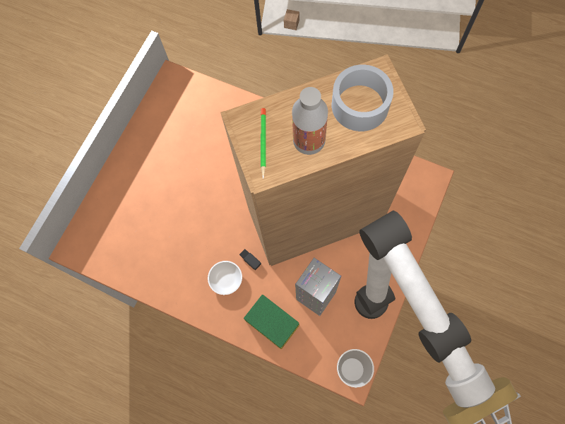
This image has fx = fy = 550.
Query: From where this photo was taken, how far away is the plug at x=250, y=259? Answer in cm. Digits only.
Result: 136
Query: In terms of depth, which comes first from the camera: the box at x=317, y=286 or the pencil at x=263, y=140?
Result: pencil
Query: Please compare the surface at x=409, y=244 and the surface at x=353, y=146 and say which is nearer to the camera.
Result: surface at x=353, y=146
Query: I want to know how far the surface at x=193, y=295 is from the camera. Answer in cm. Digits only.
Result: 136
